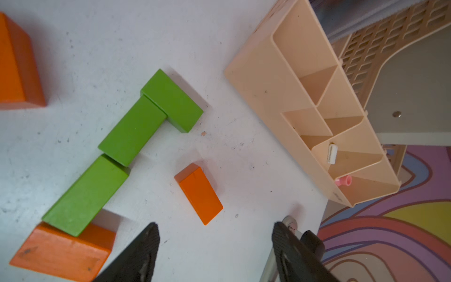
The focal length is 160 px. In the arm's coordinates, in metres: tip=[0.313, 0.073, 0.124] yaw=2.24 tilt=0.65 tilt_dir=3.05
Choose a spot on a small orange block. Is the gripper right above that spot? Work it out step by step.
Small orange block: pixel (199, 193)
Going straight down, the gripper lands at: (182, 189)
Error right in the image ≈ 0.019 m
Error up in the image ≈ -0.006 m
Image right, in the arm's axes = (cos(yaw), sin(yaw)) = (cos(2.24), sin(2.24)) = (-0.620, 0.784)
Image up, in the arm's axes = (-sin(yaw), cos(yaw)) = (-0.784, -0.620)
Move = error right × image right + error up × image up = 0.019 × (-0.620, 0.784) + (-0.006) × (-0.784, -0.620) = (-0.007, 0.019) m
Target = tip + move = (0.313, 0.073) + (-0.007, 0.019) = (0.306, 0.092) m
Length of the move = √((-0.007)² + 0.019²) = 0.02025 m
Lined up (within 0.02 m)? 0.02025 ≥ 0.02, so no
